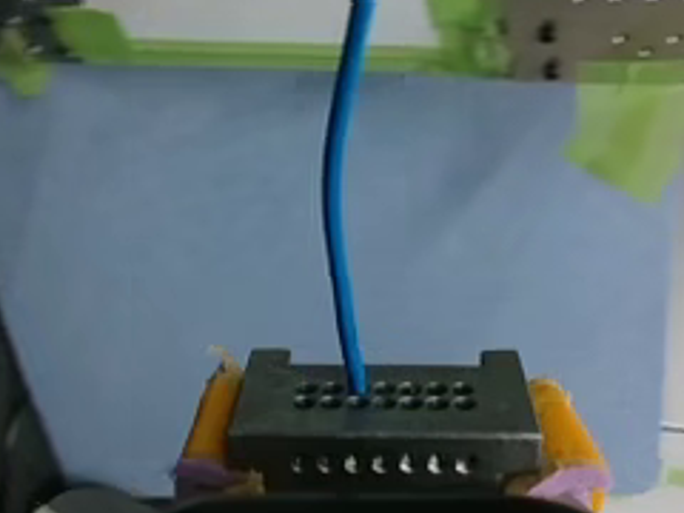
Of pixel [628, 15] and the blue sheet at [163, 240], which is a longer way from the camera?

the blue sheet at [163, 240]

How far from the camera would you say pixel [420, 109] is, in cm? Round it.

roughly 70 cm

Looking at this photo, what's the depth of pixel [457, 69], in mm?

roughly 570 mm

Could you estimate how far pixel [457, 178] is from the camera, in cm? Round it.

roughly 72 cm

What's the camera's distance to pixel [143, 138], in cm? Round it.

roughly 76 cm

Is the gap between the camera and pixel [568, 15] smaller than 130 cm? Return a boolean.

true

